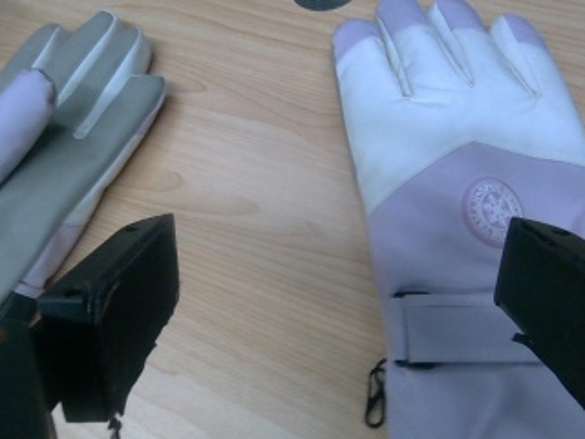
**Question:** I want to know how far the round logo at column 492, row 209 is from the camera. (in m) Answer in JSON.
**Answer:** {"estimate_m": 0.166}

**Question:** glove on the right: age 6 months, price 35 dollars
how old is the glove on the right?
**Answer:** the glove on the right is 6 months old.

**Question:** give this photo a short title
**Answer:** pale purple gloves on a wooden table

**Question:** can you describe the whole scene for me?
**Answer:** two padded gloves in pale purple, white and grey lie on a light wood-grain surface, one on the left and one on the right. the right one has a round emblem and a strap across the wrist. black gripper fingers poke in from both sides of the view.

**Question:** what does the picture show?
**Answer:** it shows a pair of padded winter-style gloves on a light wooden surface, with a gripper's black fingers at the edges.

